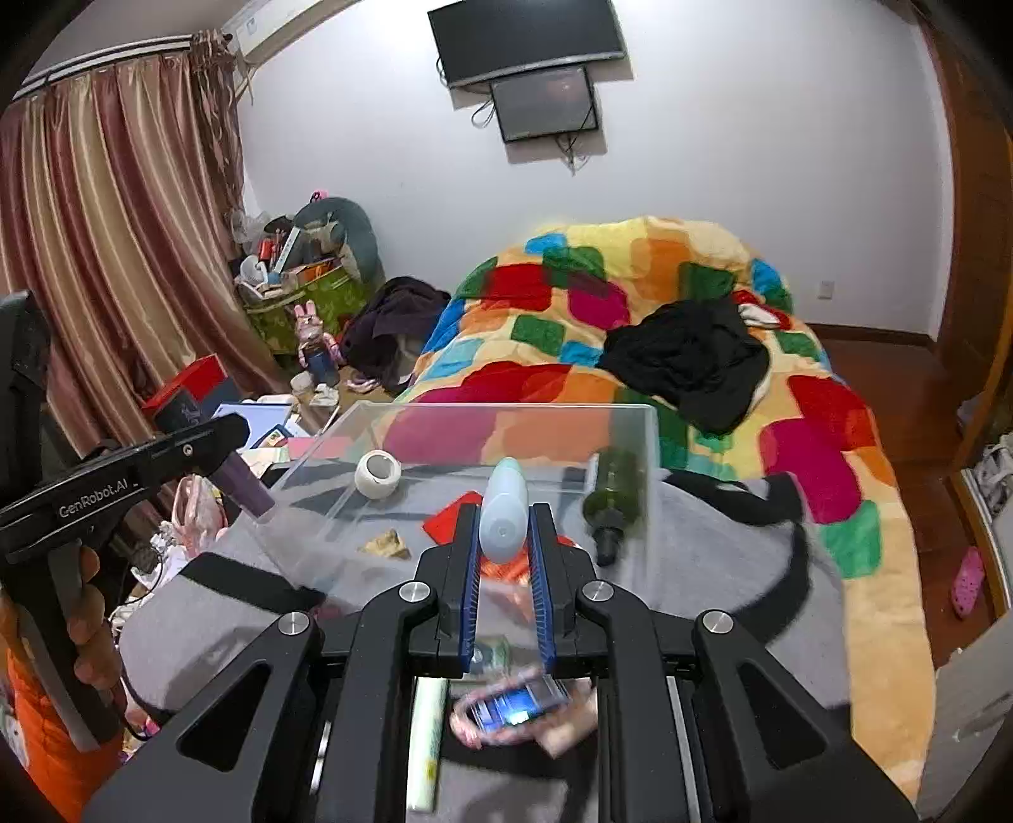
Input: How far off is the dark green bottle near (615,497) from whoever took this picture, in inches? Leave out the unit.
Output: 9.7
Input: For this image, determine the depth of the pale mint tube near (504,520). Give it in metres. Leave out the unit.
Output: 0.106
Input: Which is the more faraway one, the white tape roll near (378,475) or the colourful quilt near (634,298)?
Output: colourful quilt
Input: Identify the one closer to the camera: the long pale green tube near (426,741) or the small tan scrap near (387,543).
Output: long pale green tube
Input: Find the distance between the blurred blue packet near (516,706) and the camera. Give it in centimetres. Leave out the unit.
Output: 16.3
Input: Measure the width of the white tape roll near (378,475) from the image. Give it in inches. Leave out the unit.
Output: 1.6
